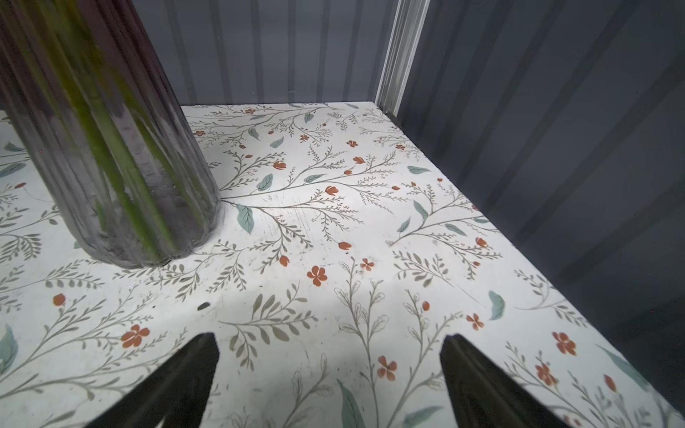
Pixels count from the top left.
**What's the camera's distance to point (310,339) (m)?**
Approximately 0.171 meters.

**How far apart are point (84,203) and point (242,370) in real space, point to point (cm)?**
approx 13.9 centimeters

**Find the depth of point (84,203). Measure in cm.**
That's 15.0 centimeters.

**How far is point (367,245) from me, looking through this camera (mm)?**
It's about 236 millimeters away.

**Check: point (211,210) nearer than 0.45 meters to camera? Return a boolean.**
true

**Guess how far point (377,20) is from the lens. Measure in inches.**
Roughly 16.8 inches.

